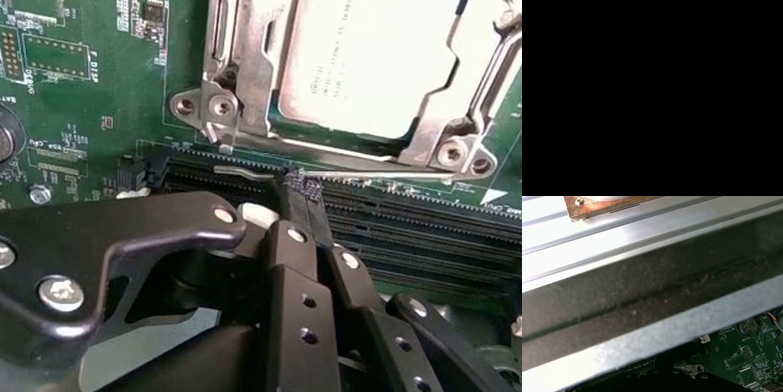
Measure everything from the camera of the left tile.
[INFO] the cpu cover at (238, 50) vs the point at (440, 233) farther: point at (440, 233)
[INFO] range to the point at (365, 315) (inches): 4.0
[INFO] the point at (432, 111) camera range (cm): 13.7
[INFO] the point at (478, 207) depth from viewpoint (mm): 162
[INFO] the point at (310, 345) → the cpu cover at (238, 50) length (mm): 86
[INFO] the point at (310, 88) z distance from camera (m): 0.137
